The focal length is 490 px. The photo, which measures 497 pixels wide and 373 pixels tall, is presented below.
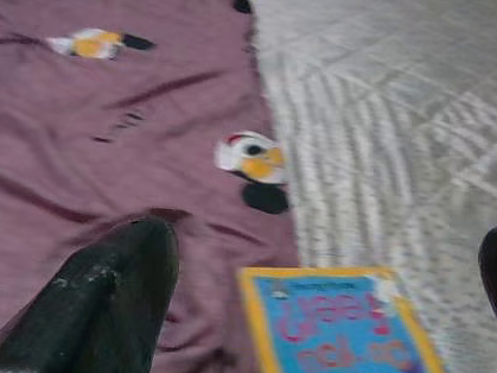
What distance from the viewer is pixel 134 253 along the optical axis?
3.17 inches

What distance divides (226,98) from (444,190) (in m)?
0.294

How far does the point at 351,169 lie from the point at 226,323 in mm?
298

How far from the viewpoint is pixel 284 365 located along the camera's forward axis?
0.349 meters

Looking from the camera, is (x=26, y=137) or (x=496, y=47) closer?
(x=26, y=137)

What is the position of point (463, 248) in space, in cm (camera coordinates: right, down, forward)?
(23.0, 6.7, 49.3)

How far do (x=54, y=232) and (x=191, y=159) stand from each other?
16.0 centimetres

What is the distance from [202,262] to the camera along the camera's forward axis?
14.79 inches

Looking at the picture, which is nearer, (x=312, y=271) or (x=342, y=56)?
(x=312, y=271)

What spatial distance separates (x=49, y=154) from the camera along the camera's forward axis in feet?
1.692

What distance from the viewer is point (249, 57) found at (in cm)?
72.6

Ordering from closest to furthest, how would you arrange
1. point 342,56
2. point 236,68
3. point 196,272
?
point 196,272
point 236,68
point 342,56

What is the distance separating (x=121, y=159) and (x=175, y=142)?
64mm

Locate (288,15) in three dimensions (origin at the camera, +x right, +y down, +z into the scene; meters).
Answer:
(0.075, -0.312, 0.898)

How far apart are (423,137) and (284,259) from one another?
0.315 m

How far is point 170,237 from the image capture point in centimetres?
10.3

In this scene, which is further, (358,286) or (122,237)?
(358,286)

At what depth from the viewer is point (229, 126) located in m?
0.590

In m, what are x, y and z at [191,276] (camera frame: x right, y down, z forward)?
(-0.043, 0.069, 0.370)

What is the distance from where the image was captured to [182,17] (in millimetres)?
800

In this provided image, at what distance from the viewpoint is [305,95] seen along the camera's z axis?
0.700 meters

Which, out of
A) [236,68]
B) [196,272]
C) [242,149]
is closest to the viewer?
[196,272]

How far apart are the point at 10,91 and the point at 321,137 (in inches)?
14.90
